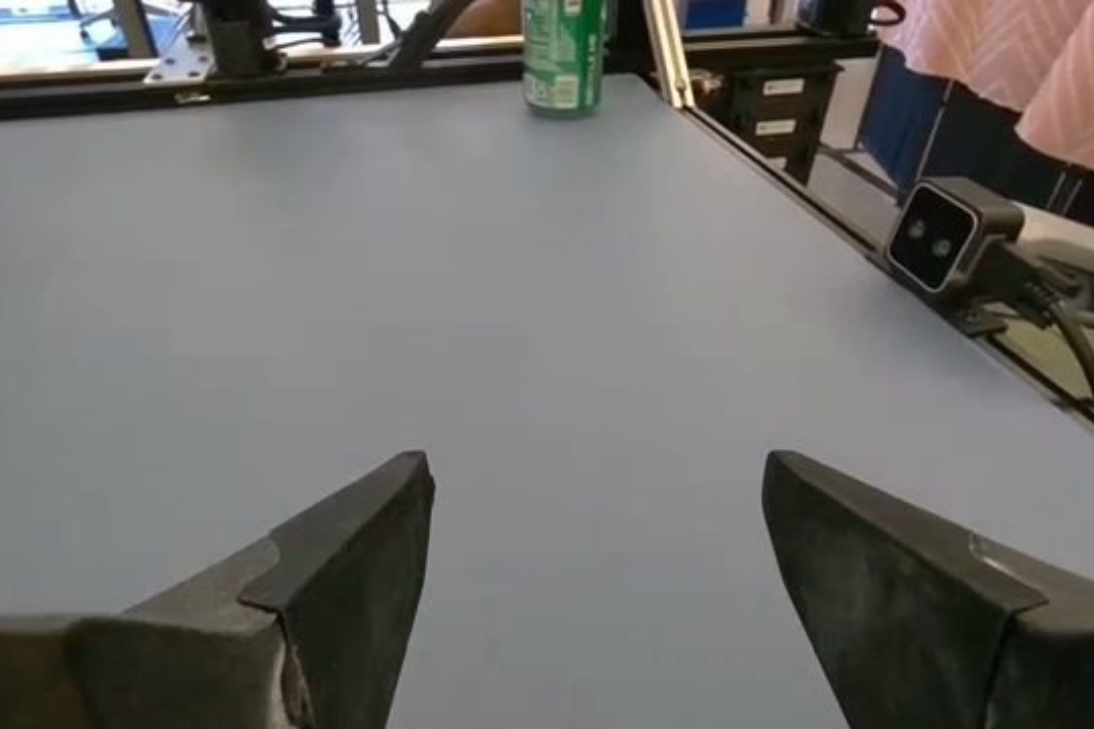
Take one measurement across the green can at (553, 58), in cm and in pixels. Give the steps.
Real span ~ 6.4 cm
Edge pixels: (523, 58), (602, 58)
Span in pixels = 602 - 523 = 79 px
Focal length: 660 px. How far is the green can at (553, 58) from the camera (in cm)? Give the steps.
Depth = focal length * real span / span in pixels = 660 * 6.4 / 79 = 53.5 cm
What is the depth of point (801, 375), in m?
0.298
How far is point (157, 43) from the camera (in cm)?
164.1
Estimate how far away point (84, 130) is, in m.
0.541
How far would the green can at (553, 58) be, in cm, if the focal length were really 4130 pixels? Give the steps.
Depth = focal length * real span / span in pixels = 4130 * 6.4 / 79 = 334.6 cm
